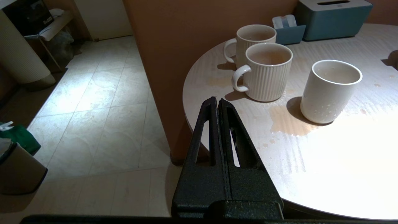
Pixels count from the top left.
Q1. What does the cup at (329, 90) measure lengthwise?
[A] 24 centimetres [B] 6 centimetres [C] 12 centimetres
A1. [C]

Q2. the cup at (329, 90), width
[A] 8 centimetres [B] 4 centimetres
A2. [A]

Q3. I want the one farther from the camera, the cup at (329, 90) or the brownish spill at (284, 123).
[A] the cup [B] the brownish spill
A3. [B]

